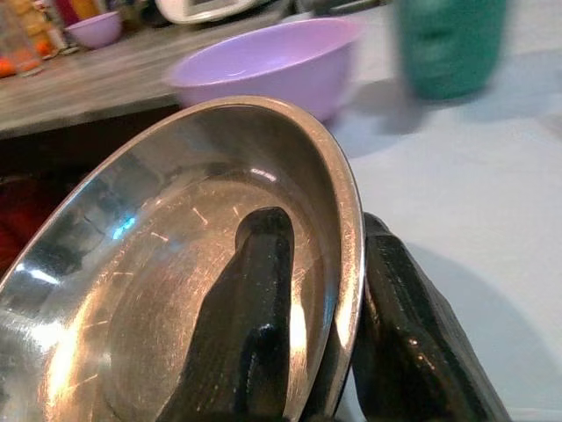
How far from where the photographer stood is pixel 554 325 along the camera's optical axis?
4.70 inches

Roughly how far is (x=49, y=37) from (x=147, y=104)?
0.80m

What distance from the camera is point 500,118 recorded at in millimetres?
228

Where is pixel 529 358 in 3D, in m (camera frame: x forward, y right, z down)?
(0.114, 0.081, 0.049)

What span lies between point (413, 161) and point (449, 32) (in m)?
0.08

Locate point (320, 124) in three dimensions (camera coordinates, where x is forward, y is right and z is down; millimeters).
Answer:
(106, 12, -24)

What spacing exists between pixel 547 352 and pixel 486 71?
183mm

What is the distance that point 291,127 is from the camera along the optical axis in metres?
0.12

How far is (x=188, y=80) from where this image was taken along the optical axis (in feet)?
0.88

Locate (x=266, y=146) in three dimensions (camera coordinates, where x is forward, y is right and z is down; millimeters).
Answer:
(140, -5, -23)

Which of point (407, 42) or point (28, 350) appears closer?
point (28, 350)

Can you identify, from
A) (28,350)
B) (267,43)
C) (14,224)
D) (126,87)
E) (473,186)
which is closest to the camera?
(28,350)

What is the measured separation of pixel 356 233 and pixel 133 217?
139 millimetres

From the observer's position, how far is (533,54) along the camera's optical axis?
0.29 meters

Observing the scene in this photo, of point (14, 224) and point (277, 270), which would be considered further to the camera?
point (14, 224)

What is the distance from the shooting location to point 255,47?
31.7cm

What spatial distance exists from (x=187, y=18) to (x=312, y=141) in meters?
0.81

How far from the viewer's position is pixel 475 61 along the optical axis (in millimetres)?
222

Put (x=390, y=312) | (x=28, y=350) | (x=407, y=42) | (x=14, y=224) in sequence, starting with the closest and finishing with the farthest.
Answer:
(x=390, y=312) < (x=28, y=350) < (x=407, y=42) < (x=14, y=224)

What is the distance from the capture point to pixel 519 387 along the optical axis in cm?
10.9

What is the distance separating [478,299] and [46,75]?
992 mm

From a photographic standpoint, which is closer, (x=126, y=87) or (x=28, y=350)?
(x=28, y=350)

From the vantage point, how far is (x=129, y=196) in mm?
177
